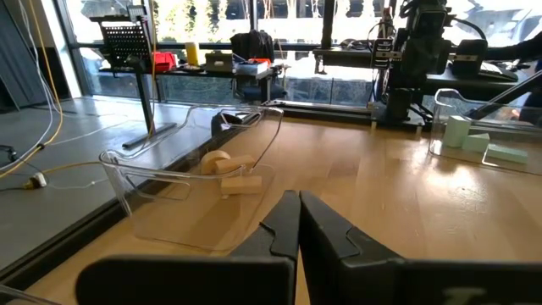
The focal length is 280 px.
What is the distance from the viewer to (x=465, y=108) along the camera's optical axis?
0.61 meters

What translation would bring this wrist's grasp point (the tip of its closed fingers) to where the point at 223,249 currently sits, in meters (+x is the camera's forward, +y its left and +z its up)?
(0.215, 0.070, -0.093)

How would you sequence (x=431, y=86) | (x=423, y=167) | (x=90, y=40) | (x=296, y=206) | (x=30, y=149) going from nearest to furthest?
(x=296, y=206), (x=423, y=167), (x=431, y=86), (x=30, y=149), (x=90, y=40)

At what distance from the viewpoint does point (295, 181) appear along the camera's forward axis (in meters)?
0.47

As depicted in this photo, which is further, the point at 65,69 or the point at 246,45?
the point at 65,69

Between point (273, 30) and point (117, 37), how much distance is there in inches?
61.01

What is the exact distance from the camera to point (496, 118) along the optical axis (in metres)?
0.59

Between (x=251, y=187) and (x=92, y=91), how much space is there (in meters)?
4.03

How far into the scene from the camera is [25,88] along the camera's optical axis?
3.10m

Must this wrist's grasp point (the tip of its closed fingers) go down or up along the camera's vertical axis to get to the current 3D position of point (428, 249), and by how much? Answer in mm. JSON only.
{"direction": "down", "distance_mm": 93}

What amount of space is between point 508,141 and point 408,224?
16.05 inches

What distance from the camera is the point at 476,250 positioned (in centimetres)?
32.1

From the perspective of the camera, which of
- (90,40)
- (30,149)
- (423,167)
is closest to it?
(423,167)

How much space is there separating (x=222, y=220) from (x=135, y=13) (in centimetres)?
188.1

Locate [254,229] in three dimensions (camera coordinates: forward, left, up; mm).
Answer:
(356, 24, -96)

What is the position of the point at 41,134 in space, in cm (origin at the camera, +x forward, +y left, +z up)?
(255.0, 217.6, 19.5)

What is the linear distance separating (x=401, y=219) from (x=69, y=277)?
406mm

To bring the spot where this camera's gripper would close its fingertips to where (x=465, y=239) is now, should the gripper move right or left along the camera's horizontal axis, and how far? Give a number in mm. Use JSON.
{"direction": "right", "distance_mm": 229}

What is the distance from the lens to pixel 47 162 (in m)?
2.06

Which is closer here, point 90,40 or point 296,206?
point 296,206

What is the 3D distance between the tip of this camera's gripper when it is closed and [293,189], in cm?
33.9

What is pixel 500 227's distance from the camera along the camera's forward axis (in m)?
0.36

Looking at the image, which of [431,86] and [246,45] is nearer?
[431,86]

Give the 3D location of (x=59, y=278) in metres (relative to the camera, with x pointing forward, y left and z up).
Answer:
(0.288, 0.227, -0.131)

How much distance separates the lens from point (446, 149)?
57.8cm

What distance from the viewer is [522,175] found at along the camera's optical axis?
480mm

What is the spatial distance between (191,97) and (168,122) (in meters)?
0.70
